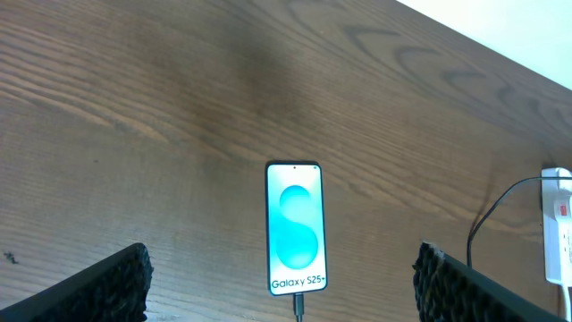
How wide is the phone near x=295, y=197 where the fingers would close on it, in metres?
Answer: Around 0.074m
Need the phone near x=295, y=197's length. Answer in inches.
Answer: Around 6.3in
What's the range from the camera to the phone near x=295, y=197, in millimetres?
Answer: Around 367mm
